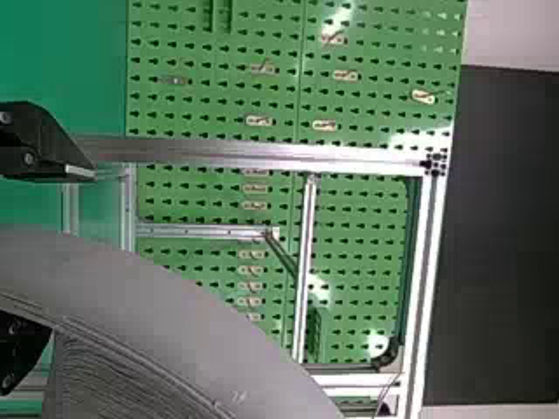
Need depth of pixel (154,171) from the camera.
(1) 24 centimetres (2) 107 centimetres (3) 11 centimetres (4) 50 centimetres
2
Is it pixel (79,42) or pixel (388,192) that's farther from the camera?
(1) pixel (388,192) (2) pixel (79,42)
1
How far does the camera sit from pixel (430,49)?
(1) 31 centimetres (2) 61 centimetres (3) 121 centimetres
3
